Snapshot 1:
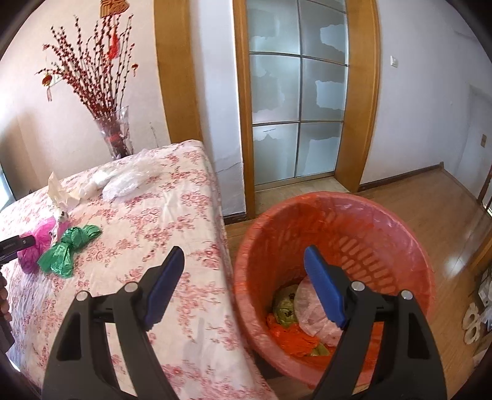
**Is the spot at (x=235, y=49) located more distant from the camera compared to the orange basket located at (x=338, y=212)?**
yep

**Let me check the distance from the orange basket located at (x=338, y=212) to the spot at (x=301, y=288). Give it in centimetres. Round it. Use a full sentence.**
As the crow flies, the orange basket located at (x=338, y=212) to the spot at (x=301, y=288) is 17 centimetres.

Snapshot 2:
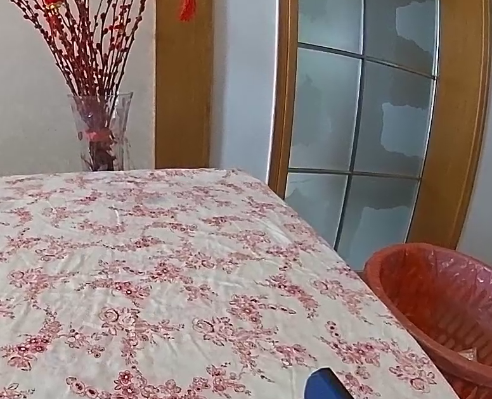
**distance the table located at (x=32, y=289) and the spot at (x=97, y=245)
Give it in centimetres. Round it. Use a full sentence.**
The real-world distance between the table located at (x=32, y=289) and the spot at (x=97, y=245) is approximately 11 centimetres.

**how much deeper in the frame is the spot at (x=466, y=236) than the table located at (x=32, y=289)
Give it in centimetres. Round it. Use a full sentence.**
Relative to the table located at (x=32, y=289), the spot at (x=466, y=236) is further back by 140 centimetres.

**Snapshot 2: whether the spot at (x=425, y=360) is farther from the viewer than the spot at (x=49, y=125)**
nope

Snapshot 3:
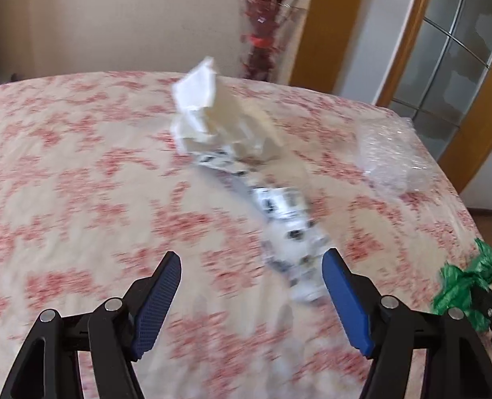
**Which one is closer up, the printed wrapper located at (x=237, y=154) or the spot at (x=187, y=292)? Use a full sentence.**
Between the printed wrapper located at (x=237, y=154) and the spot at (x=187, y=292), the lens is nearest to the spot at (x=187, y=292).

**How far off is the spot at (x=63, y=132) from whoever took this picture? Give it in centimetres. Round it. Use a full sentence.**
The spot at (x=63, y=132) lies at roughly 22 centimetres from the camera.

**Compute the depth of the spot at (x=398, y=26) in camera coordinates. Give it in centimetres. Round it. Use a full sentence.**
The camera sees the spot at (x=398, y=26) at a depth of 57 centimetres.

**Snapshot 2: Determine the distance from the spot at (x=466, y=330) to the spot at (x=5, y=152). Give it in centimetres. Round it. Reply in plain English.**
Straight-line distance, the spot at (x=466, y=330) to the spot at (x=5, y=152): 118 centimetres.

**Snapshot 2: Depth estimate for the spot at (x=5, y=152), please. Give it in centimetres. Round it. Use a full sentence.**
The z-distance from the camera to the spot at (x=5, y=152) is 97 centimetres.

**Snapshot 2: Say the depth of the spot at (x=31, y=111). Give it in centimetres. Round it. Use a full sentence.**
Measured from the camera, the spot at (x=31, y=111) is 96 centimetres away.

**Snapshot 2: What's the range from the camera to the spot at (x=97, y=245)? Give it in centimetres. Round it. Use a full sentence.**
The z-distance from the camera to the spot at (x=97, y=245) is 41 centimetres.

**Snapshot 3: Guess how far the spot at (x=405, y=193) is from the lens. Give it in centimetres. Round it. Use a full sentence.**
In camera coordinates, the spot at (x=405, y=193) has a depth of 24 centimetres.

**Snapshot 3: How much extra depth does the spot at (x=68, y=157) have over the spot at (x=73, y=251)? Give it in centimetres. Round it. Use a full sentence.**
The distance from the camera to the spot at (x=68, y=157) exceeds that to the spot at (x=73, y=251) by 6 centimetres.

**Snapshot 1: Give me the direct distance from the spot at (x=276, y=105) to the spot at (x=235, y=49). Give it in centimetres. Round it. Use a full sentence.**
The spot at (x=276, y=105) and the spot at (x=235, y=49) are 58 centimetres apart.

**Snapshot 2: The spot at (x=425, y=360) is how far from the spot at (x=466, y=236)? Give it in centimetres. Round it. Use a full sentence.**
The distance of the spot at (x=466, y=236) from the spot at (x=425, y=360) is about 170 centimetres.

